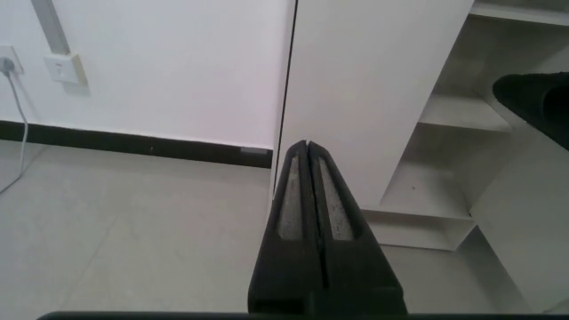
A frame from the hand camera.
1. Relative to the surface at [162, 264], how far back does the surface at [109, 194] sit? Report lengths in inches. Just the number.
3.9
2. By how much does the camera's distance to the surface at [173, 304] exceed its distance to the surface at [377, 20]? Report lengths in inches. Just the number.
5.7
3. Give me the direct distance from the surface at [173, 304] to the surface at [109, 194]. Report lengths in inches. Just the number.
11.8
